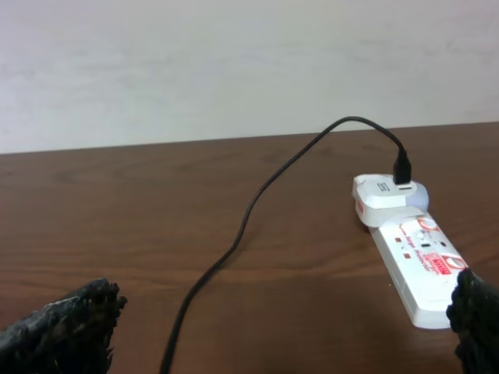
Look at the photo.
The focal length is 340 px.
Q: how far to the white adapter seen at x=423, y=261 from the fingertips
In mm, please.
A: About 240 mm straight-line.
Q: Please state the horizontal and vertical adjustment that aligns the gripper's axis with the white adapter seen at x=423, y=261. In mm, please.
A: Move the gripper 128 mm right and 112 mm down.
